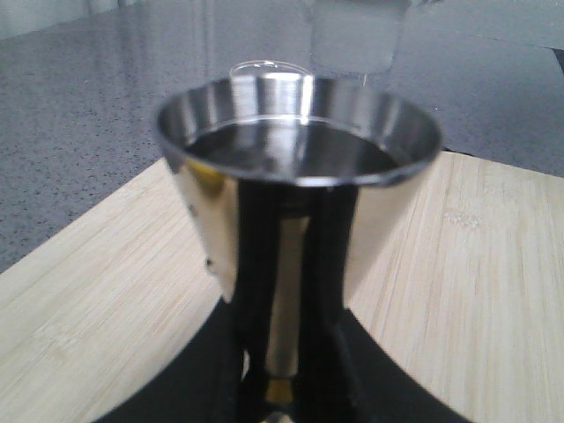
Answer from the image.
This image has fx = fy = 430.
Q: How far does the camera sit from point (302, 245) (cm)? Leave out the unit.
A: 6.2
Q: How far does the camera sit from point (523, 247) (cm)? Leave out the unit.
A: 23.9
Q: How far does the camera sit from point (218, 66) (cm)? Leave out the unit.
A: 48.8
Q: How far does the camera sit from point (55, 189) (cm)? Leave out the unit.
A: 27.4
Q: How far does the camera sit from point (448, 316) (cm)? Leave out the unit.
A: 19.3
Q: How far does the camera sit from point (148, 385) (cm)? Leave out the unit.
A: 6.6
